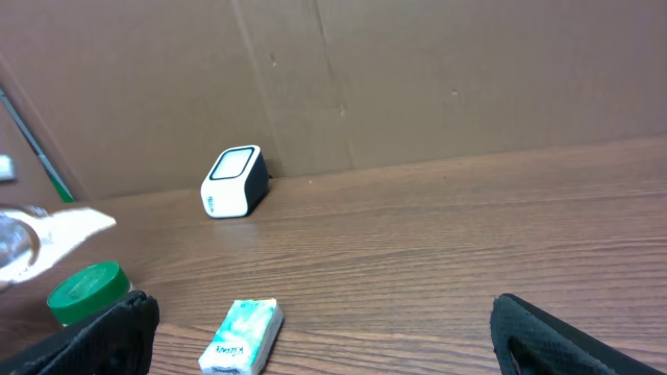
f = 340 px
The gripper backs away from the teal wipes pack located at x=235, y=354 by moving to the right.
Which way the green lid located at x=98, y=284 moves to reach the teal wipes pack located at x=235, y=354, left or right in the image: right.
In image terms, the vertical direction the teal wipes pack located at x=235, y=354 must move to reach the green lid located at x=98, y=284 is up.
